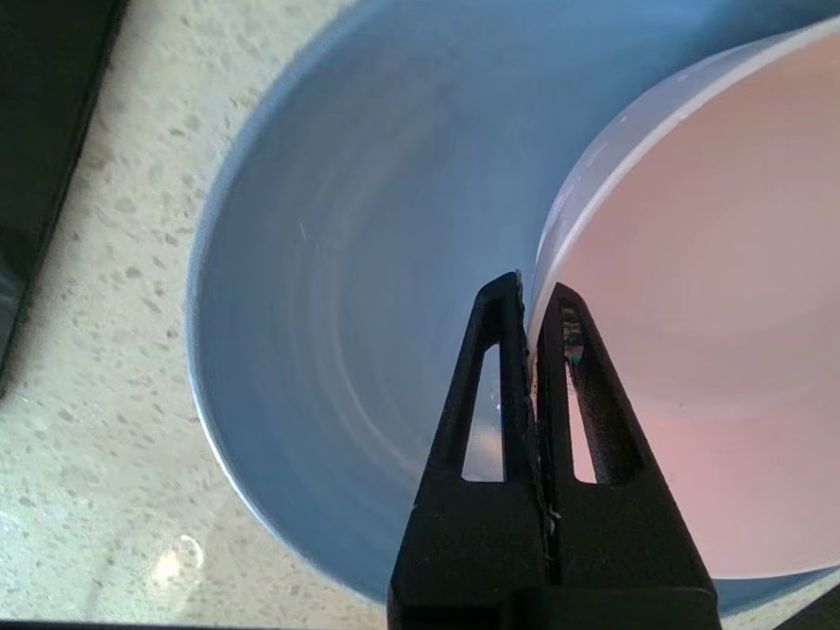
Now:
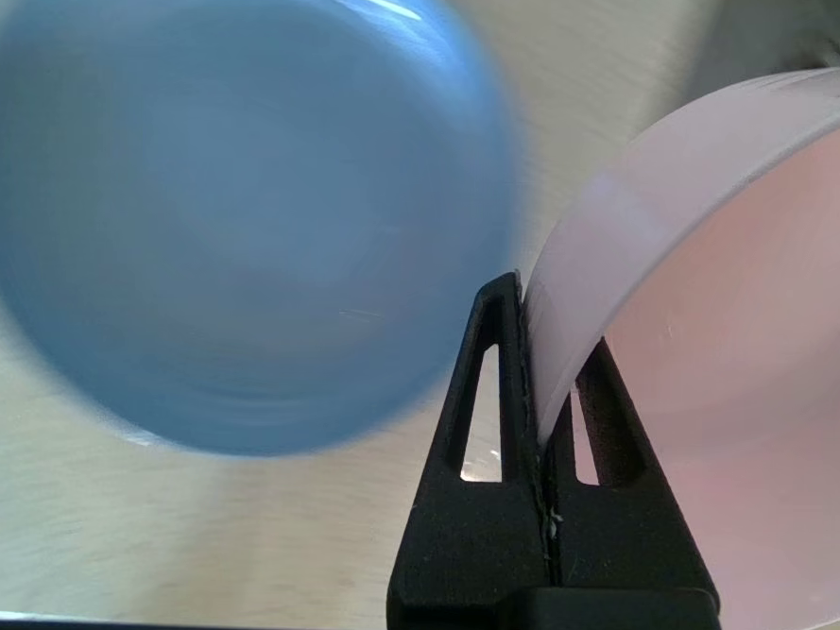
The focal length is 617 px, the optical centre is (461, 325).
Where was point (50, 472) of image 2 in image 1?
[204, 517]
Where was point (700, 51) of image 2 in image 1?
out of view
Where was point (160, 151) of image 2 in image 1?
[502, 190]
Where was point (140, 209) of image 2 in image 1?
[441, 260]
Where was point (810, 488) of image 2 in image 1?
out of view
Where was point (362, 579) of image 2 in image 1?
out of view
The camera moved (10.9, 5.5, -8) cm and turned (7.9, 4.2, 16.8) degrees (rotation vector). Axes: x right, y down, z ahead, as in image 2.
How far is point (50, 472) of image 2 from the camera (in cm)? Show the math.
In image 1: (204, 517)
Lens distortion: small
With the camera's turn undone = (204, 517) rotated by (-7.9, -4.2, -16.8) degrees = (218, 704)
Parallax in y = 704 - 472 = 232 px
Pixels from centre = 704 - 325 = 379 px
Depth = (focal length * move down - pixels from centre * move ahead) / parallax = (617 * 5.5 - 379 * (-8)) / 232 = (3393.5 - (-3032)) / 232 = 6425.5 / 232 = 27.7 cm
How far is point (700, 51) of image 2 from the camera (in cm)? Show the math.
In image 1: out of view, so can't triangulate
Estimated depth: about 27.8 cm
